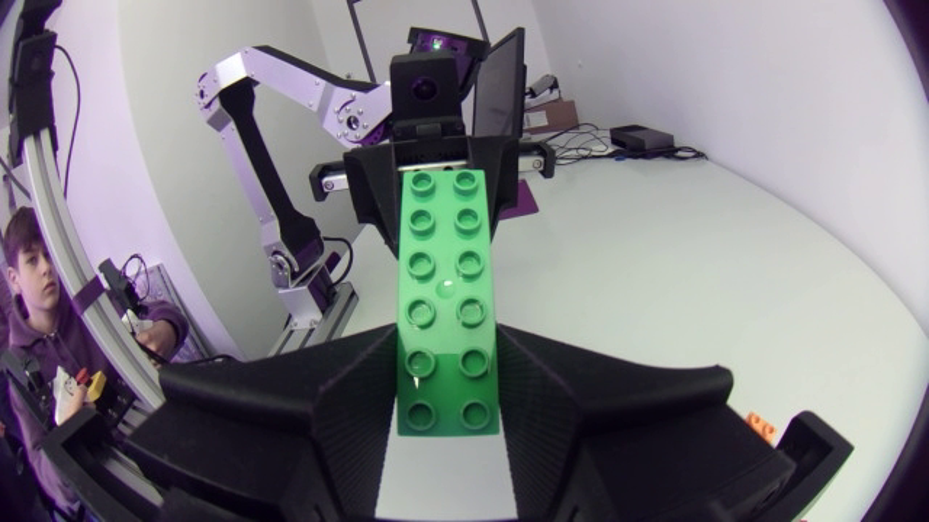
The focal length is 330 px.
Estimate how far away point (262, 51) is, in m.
0.293
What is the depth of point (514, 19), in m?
2.167
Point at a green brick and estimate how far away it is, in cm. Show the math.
Location: (446, 319)
Endpoints: (398, 305), (492, 302)
Size in the image = sqrt((492 - 398)^2 + (305 - 302)^2) = 94 px
Actual size: about 3.1 cm
Depth = focal length * actual size / size in the image = 330 * 3.1 / 94 = 10.9 cm
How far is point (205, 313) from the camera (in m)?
1.111
